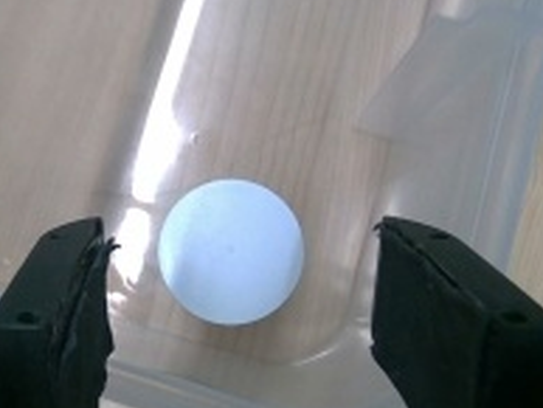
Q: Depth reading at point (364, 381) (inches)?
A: 8.6 inches
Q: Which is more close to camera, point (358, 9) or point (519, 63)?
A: Point (519, 63)
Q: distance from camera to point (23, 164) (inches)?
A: 8.6 inches
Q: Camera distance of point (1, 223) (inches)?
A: 8.4 inches
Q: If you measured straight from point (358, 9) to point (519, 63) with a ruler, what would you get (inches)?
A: 4.3 inches
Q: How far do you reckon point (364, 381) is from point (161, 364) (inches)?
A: 2.8 inches
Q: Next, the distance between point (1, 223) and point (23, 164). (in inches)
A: 0.9 inches
